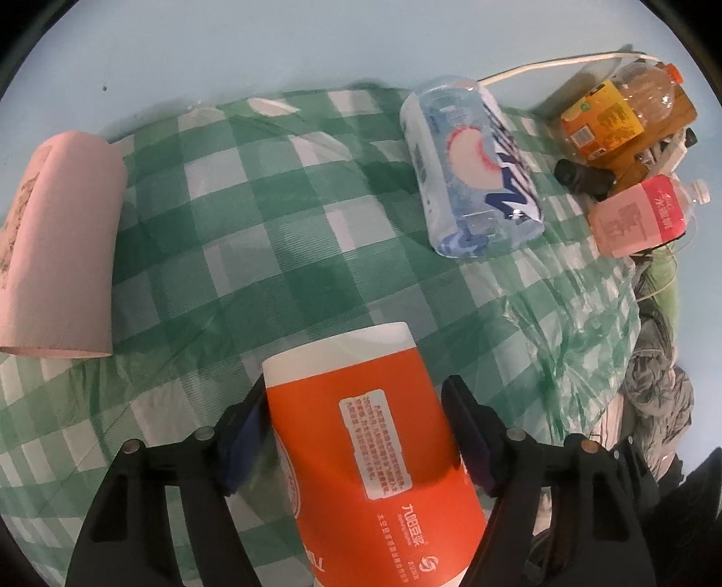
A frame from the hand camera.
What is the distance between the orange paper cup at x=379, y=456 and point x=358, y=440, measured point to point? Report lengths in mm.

~8 mm.

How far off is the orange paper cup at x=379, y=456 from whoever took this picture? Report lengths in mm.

~73 mm.

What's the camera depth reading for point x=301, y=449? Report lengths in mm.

~77 mm.

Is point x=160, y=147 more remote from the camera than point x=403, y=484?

Yes.

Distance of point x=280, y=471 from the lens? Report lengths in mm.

~118 mm.

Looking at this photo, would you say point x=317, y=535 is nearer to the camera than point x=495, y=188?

Yes.

